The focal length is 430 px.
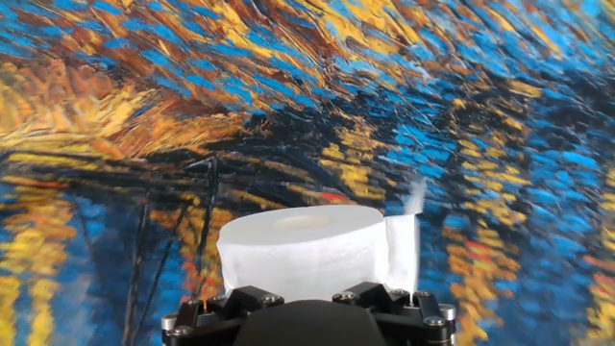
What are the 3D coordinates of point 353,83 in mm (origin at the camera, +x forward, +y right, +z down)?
(382, 37, -84)

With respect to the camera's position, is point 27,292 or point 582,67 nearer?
point 27,292

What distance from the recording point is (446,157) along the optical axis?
0.396m

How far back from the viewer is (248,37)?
368mm

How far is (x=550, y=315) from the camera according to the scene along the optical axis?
0.419 metres

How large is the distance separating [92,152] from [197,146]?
0.275ft

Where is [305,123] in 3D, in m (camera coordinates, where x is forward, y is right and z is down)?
(0.378, -0.005, -0.048)

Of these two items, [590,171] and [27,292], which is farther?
[590,171]

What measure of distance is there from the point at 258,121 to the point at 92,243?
17.2cm

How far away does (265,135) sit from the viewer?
37.5 centimetres

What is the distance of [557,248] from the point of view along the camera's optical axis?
1.363ft

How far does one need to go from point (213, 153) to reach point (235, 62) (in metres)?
0.079

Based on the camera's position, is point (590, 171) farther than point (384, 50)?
Yes

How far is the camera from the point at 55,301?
362 mm

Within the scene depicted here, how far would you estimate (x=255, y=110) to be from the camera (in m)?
0.371

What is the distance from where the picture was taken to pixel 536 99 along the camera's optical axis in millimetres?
404

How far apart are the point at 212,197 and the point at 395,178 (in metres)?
0.163

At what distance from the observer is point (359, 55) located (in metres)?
0.381

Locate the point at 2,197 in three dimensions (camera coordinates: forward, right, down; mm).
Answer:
(351, -250, 15)

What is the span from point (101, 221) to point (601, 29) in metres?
0.483

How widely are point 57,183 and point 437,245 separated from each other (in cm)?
33.2
